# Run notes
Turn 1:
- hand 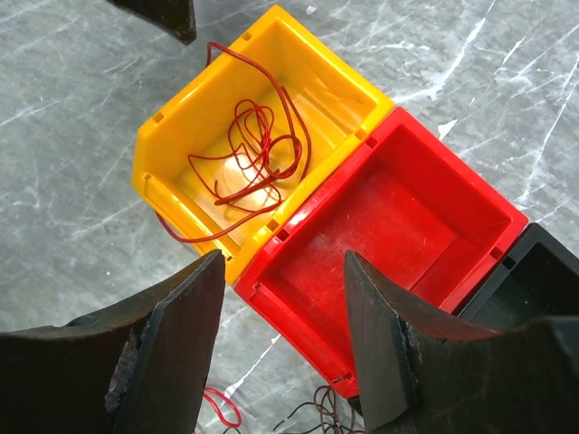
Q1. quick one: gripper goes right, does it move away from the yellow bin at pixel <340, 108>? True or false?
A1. false

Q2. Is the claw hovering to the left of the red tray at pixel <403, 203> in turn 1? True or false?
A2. true

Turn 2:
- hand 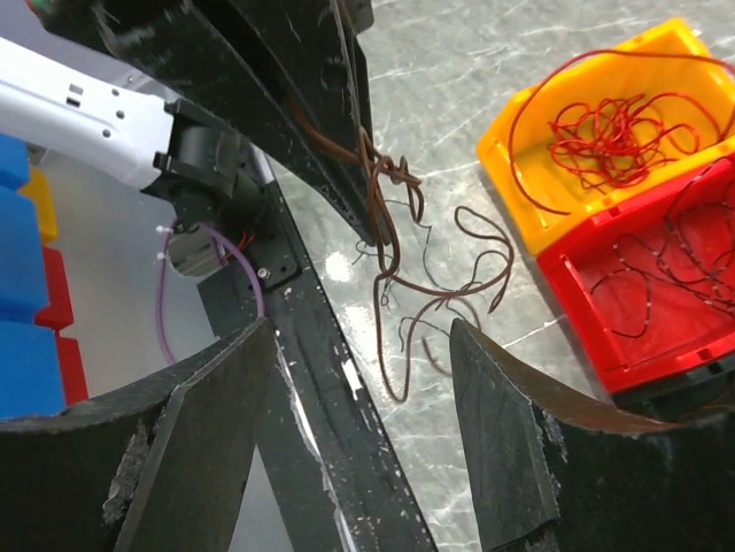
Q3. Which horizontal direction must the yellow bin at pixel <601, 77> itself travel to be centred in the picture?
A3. left

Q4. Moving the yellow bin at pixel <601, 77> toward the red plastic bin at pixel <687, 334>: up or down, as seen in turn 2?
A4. down

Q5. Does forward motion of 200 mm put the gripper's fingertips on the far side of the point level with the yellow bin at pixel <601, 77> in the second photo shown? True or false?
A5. false

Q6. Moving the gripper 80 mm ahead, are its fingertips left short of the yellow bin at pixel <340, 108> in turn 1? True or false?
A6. true

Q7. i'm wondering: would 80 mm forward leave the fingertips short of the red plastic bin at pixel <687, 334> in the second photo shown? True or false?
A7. true

